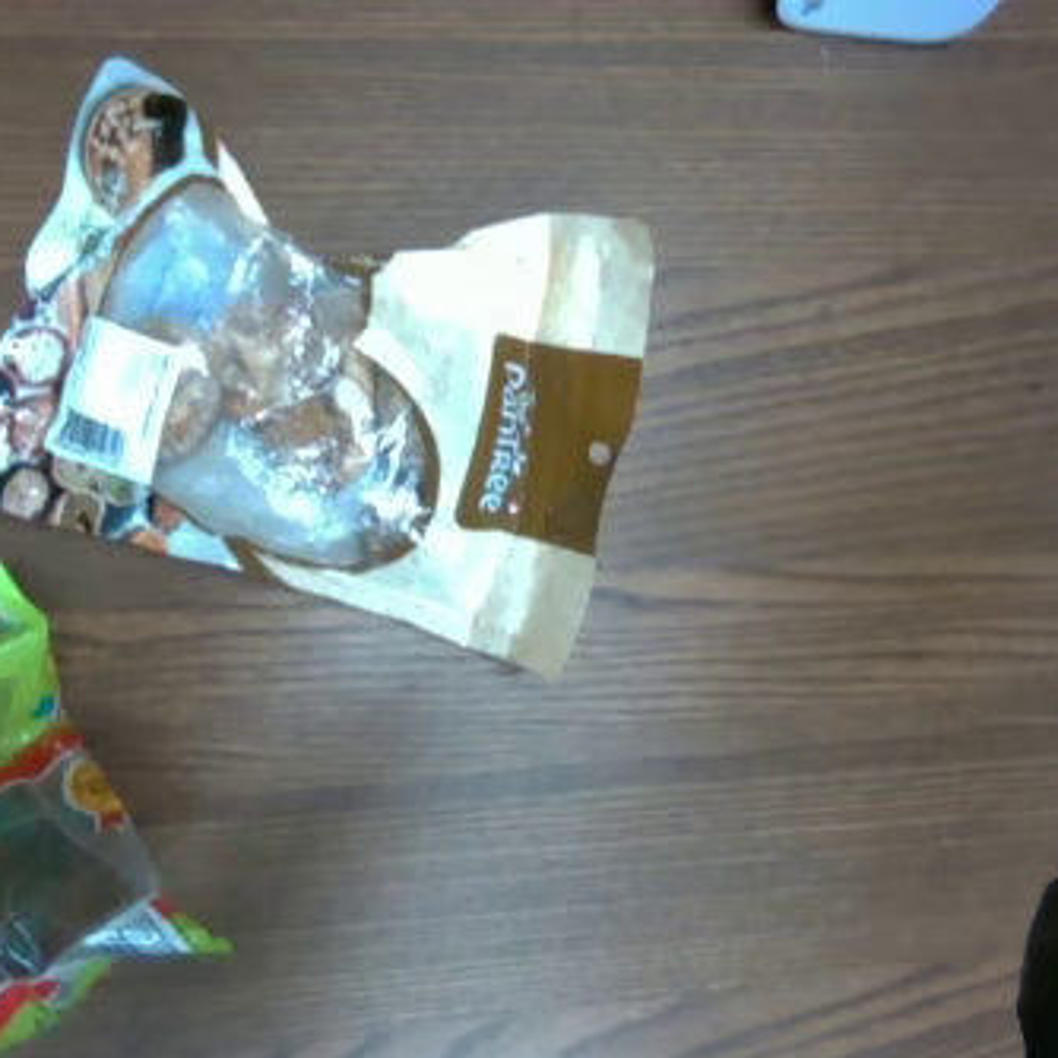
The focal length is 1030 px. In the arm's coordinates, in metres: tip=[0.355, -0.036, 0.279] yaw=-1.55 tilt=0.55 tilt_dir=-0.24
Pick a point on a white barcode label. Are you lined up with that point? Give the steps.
White barcode label: at (102, 438)
Going straight down, the gripper lands at: (344, 717)
Offset right in the image ~ -0.083 m
Offset up in the image ~ 0.094 m
Image right, in the arm's axes = (cos(yaw), sin(yaw)) = (cos(-1.55), sin(-1.55)) = (0.021, -1.000)
Image up, in the arm's axes = (-sin(yaw), cos(yaw)) = (1.000, 0.021)
Move = offset right * image right + offset up * image up = -0.083 * (0.021, -1.000) + 0.094 * (1.000, 0.021) = (0.092, 0.085) m
New position = tip + move = (0.355, -0.036) + (0.092, 0.085) = (0.447, 0.049) m
Length of the move = sqrt(0.092**2 + 0.085**2) = 0.125 m
Lined up (within 0.02 m)? 0.125 >= 0.02, so no
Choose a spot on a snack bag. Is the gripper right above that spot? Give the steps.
Snack bag: at (327, 426)
Going straight down, the gripper lands at: (344, 717)
Offset right in the image ~ -0.009 m
Offset up in the image ~ 0.102 m
Image right, in the arm's axes = (cos(yaw), sin(yaw)) = (cos(-1.55), sin(-1.55)) = (0.021, -1.000)
Image up, in the arm's axes = (-sin(yaw), cos(yaw)) = (1.000, 0.021)
Move = offset right * image right + offset up * image up = -0.009 * (0.021, -1.000) + 0.102 * (1.000, 0.021) = (0.102, 0.011) m
New position = tip + move = (0.355, -0.036) + (0.102, 0.011) = (0.457, -0.025) m
Length of the move = sqrt(0.102**2 + 0.011**2) = 0.103 m
Lined up (within 0.02 m)? 0.103 >= 0.02, so no
